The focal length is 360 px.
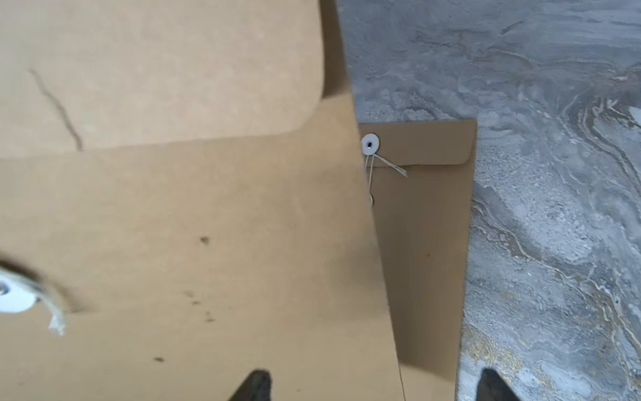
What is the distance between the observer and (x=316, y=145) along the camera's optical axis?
0.079 metres

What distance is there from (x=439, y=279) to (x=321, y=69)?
0.325 meters

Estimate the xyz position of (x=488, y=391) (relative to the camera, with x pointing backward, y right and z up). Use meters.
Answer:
(-0.081, 0.040, -0.042)

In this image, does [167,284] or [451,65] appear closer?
[167,284]

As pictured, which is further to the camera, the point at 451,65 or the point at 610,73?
the point at 451,65

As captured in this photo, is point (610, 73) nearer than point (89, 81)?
No

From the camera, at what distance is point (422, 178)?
0.375m

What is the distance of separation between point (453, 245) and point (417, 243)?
3.8 centimetres

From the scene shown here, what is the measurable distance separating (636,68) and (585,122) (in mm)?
59

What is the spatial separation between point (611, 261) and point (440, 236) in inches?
5.86

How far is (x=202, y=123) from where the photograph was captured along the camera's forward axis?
0.244 ft

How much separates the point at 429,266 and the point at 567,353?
13.7cm

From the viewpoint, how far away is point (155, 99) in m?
0.071

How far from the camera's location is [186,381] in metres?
0.178

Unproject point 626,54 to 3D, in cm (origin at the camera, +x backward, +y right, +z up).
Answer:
(-28.1, 27.6, 12.2)

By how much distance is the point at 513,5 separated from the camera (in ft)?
1.134

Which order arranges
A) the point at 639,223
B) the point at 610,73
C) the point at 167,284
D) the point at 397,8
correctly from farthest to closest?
1. the point at 397,8
2. the point at 610,73
3. the point at 639,223
4. the point at 167,284

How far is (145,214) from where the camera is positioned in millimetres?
98

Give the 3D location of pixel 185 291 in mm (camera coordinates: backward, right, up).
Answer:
(-125, -42, -27)

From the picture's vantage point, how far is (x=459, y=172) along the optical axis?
35.3cm

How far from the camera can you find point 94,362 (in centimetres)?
16.4

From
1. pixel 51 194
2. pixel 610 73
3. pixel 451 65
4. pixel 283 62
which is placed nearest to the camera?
pixel 283 62

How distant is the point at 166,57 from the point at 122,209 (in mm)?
46
